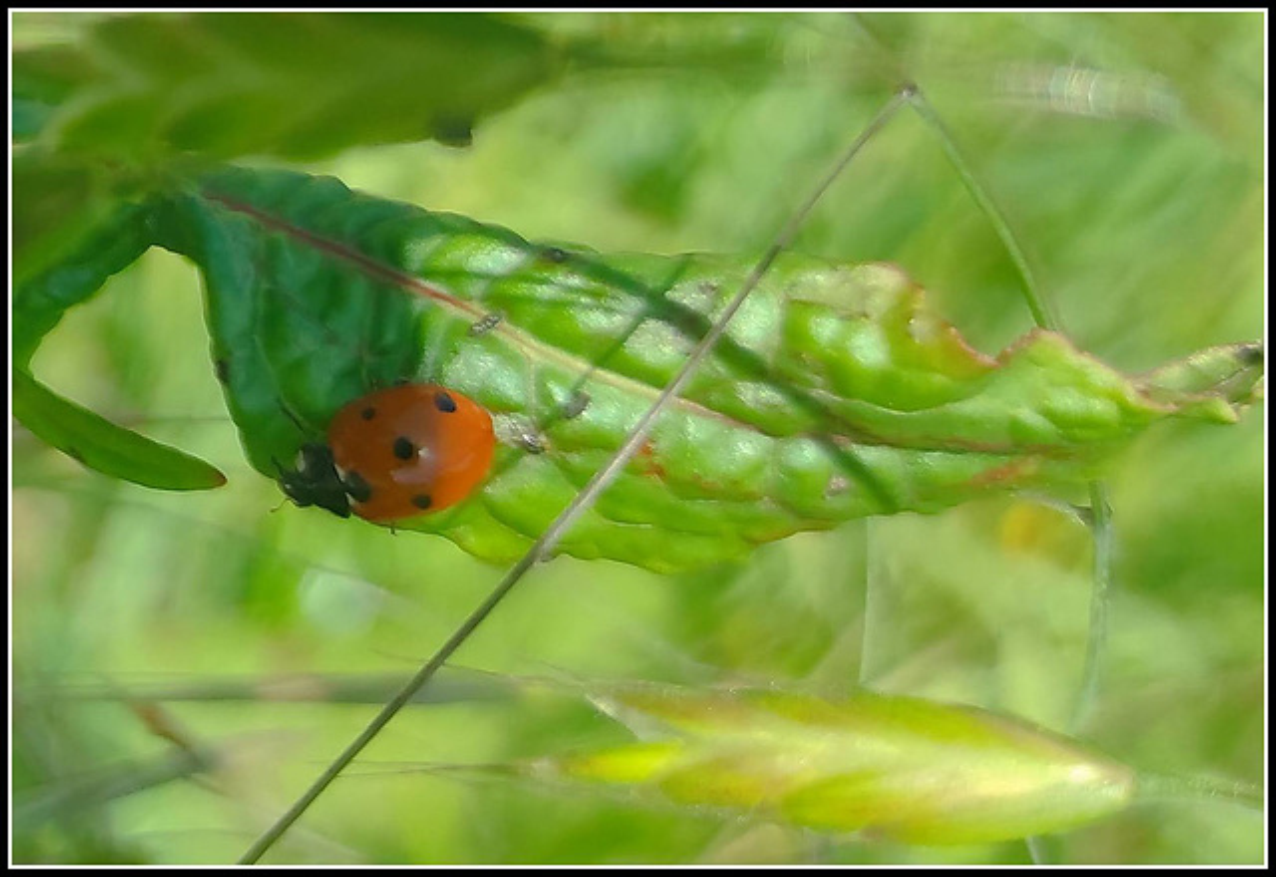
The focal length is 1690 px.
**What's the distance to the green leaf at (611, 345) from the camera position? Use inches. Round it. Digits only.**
2

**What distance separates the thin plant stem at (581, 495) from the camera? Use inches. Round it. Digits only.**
2

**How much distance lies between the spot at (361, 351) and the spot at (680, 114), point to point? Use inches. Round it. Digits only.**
1

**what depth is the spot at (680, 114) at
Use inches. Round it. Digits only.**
3

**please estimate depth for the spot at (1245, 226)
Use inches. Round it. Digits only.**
3

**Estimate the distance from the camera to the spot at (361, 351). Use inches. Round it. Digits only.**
2

